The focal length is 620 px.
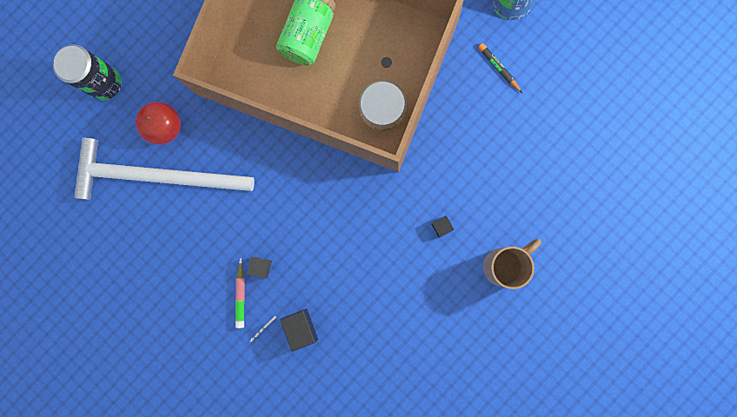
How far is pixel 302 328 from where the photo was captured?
105.5 centimetres

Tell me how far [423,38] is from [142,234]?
0.624m

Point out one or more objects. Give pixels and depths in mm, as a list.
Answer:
- marker (240, 297): 1096 mm
- block (299, 329): 1055 mm

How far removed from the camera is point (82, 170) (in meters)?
1.118

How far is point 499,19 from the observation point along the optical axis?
1129mm

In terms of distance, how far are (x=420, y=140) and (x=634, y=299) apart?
46.5 centimetres

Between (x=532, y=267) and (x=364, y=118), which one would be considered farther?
(x=364, y=118)

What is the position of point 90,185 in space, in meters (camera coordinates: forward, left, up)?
(1.127, 0.504, 0.042)

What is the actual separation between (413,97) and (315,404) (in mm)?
572

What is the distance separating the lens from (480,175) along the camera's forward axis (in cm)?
110.8

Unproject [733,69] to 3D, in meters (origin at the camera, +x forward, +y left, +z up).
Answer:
(1.100, -0.646, 0.245)

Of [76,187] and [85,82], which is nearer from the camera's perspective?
[85,82]

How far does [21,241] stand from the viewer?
1.140 m

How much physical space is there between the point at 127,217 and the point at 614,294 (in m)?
0.878

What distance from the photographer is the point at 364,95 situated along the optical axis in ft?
3.580

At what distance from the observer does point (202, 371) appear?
1104 mm

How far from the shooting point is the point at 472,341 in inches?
42.70
